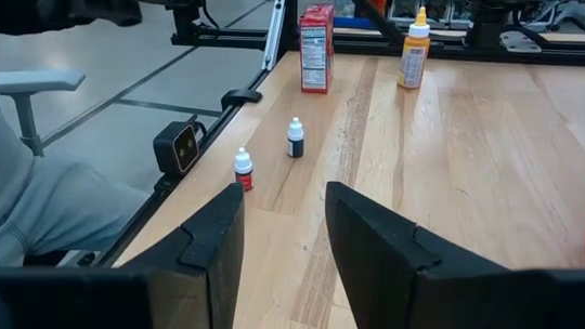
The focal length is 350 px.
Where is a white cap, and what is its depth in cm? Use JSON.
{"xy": [242, 165], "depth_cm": 35.8}
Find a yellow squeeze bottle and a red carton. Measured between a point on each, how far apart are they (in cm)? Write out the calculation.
Yellow squeeze bottle: pixel (417, 41), depth ≈ 51.2 cm
Red carton: pixel (316, 20), depth ≈ 49.9 cm
Difference in the image plane ≈ 15.4 cm
Depth difference = 51.2 - 49.9 = 1.3 cm
Total distance = sqrt(difference in the image plane^2 + depth difference^2) = sqrt(15.4^2 + 1.3^2) = 15.5 cm
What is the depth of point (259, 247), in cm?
30.9
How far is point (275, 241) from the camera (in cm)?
31.3
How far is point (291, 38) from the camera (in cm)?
72.2
